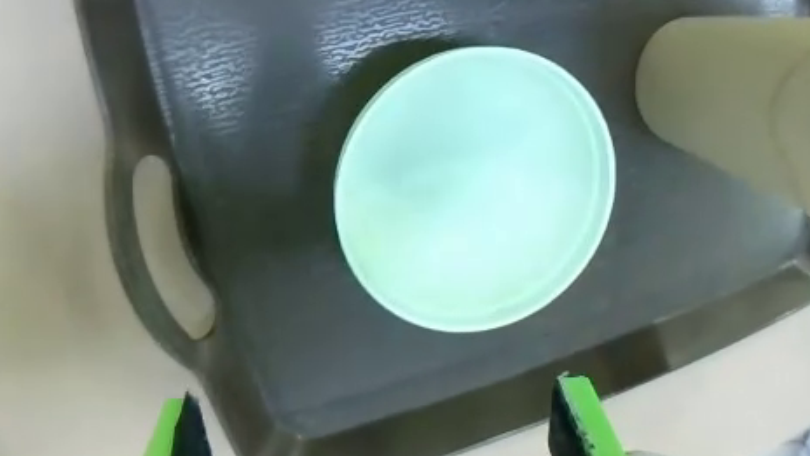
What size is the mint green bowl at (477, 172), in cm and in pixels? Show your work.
True span ≈ 11.2 cm
Edges: (473, 48), (473, 331)
Span in pixels = 331 − 48 = 283 px
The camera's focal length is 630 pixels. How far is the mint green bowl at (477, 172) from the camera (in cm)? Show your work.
Distance from the camera = focal length × true span / span in pixels = 630 × 11.2 / 283 = 24.9 cm
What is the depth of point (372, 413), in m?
0.321
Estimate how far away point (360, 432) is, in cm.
32.0
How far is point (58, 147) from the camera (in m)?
0.245
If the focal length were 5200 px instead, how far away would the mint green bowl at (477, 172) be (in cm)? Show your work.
Distance from the camera = focal length × true span / span in pixels = 5200 × 11.2 / 283 = 205.8 cm
